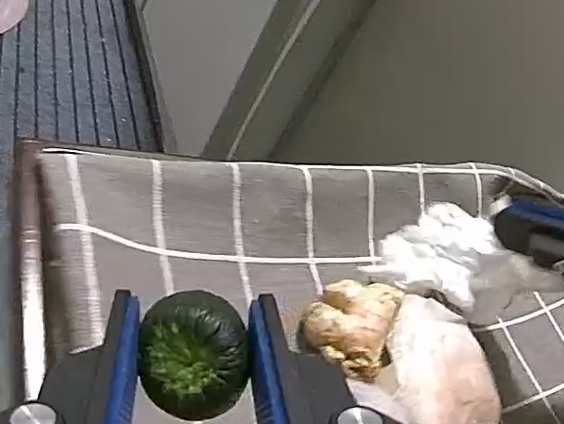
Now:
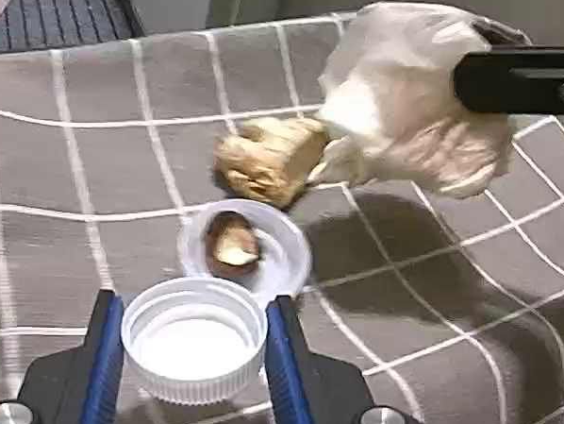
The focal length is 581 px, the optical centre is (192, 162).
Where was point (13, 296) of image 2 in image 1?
out of view
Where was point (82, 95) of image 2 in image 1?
[177, 220]
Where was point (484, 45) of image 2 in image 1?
moved
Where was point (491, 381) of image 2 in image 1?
out of view
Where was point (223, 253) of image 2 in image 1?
hidden
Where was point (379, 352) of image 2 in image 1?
out of view
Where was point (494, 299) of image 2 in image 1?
out of view
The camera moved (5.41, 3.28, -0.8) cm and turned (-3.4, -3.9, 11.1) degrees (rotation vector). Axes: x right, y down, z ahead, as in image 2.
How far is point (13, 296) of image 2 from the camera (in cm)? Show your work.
Match in image 1: out of view, so can't triangulate
Depth ≈ 15.1 cm
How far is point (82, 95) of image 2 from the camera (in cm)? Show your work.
Match in image 1: (177, 220)
Lens distortion: small
Without the rotation = (177, 220) rotated by (3.4, 3.9, -11.1) degrees = (224, 184)
Disparity in x = 224 - 82 = 142 px
Pixels from centre = 224 - 192 = 32 px
Depth = (focal length × move right - pixels from centre × move ahead) / disparity = (581 × 5.41 - 32 × (-0.8)) / 142 = (3143.21 - (-25.6)) / 142 = 3168.81 / 142 = 22.3 cm
